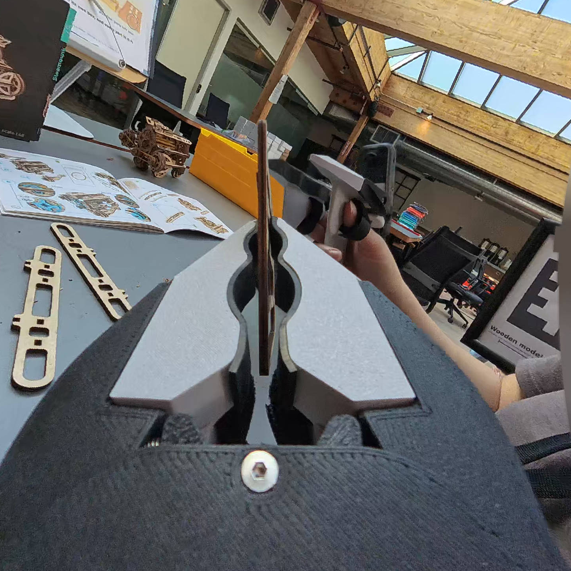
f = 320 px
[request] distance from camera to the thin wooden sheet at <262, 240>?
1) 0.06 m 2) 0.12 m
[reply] 2
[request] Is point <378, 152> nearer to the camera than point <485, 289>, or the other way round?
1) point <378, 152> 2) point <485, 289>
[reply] 1
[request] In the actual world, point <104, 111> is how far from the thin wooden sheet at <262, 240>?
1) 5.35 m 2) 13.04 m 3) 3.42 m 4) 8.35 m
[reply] 1
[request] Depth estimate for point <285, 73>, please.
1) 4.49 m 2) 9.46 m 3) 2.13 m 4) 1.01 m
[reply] 1
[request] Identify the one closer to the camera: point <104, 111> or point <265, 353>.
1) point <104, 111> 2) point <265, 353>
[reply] 2
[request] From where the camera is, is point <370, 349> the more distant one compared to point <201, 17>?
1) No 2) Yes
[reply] 1
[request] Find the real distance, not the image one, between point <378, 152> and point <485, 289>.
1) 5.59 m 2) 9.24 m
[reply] 1
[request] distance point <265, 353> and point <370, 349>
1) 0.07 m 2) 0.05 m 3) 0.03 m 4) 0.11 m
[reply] 2
